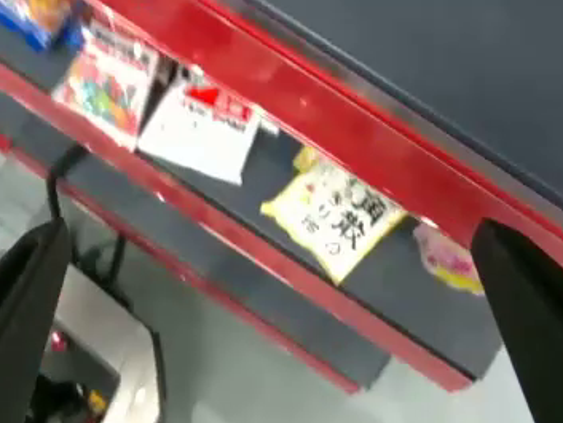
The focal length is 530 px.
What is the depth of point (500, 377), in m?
1.106
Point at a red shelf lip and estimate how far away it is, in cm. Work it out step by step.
Location: (409, 165)
Edges: (389, 192), (427, 131)
Span in pixels = sqrt((427 - 389)**2 + (192 - 131)**2) = 72 px
Physical span ~ 3.4 cm
Distance from the camera = focal length * physical span / span in pixels = 530 * 3.4 / 72 = 25.0 cm
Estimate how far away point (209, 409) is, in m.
1.096
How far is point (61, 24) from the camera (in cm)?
66.7
